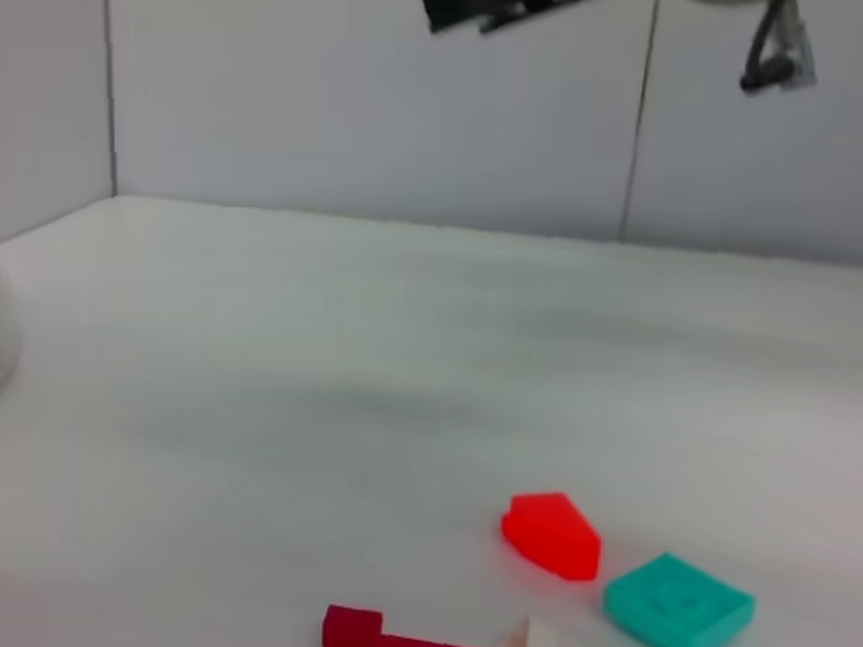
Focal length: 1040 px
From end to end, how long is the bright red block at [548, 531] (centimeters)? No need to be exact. around 3 cm
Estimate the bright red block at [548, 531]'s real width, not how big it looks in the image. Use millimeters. around 24 mm
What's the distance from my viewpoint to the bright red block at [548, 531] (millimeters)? around 346 mm
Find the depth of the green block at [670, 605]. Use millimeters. around 310 mm
